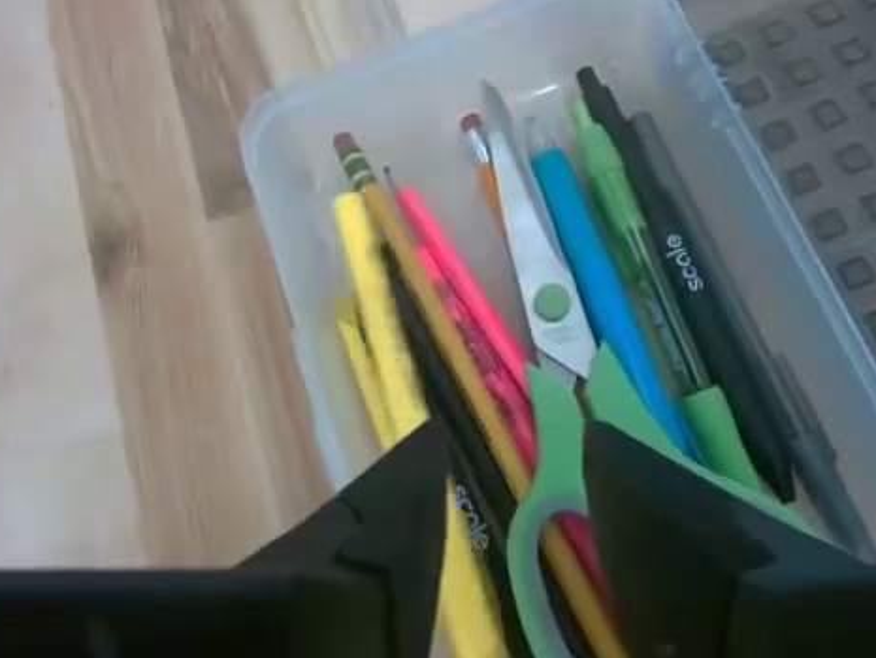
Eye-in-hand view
1. Work out the camera-relative left/right, up/down and forward/back move that takes the yellow Bic Brite Liner highlighter at (466, 592) to the spot where the black pen at (763, 421) is. Report lengths in cm. Positive means right and down and forward.
8.3, -4.5, 0.5
2. Horizontal direction for moving the blue pen at (596, 276) to the black pen at (763, 421)? (left/right)
right
3. Tell me whether the blue pen at (596, 276) needs to go down or up in the image to reach the black pen at (763, 421).
down
